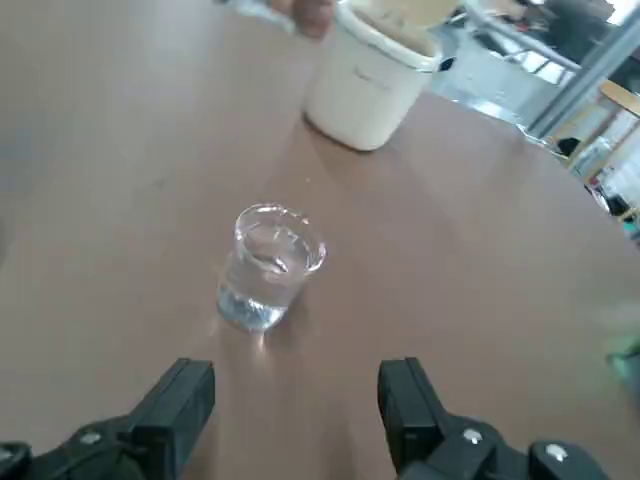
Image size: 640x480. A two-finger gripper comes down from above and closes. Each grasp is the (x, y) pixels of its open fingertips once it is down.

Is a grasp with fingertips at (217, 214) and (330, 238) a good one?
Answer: No

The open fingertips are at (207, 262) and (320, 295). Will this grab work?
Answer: Yes

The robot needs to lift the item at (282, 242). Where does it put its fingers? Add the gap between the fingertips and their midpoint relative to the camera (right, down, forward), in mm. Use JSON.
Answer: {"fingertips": [[216, 236], [321, 289]], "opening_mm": 82, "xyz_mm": [-37, 13, 270]}

